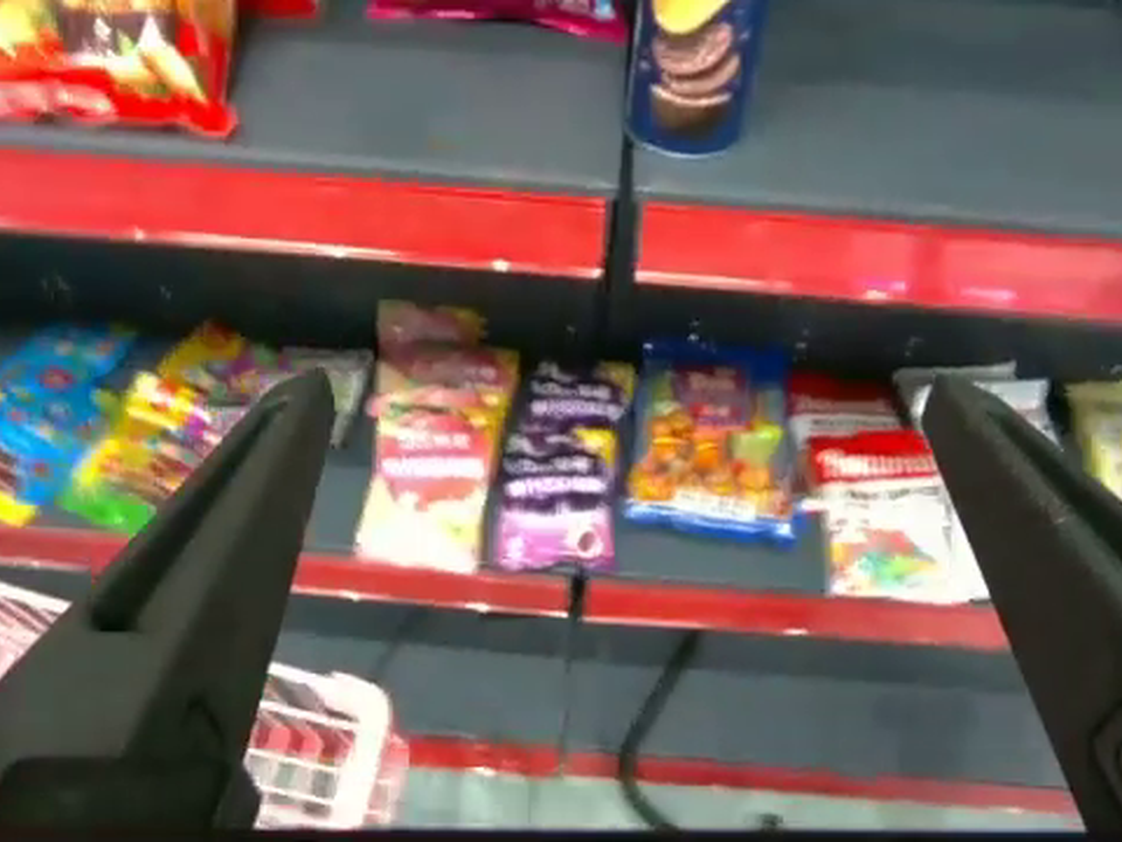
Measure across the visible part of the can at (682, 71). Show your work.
Actual size ≈ 6.2 cm
Edge pixels: (632, 65), (750, 81)
Size in pixels = √((750 − 632)² + (81 − 65)²) = 119 px
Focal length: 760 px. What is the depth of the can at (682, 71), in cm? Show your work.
Distance = focal length × actual size / size in pixels = 760 × 6.2 / 119 = 39.6 cm
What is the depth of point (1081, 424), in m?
0.840
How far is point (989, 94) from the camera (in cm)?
46.5
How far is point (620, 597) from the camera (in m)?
0.706
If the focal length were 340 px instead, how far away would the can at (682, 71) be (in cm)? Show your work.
Distance = focal length × actual size / size in pixels = 340 × 6.2 / 119 = 17.7 cm
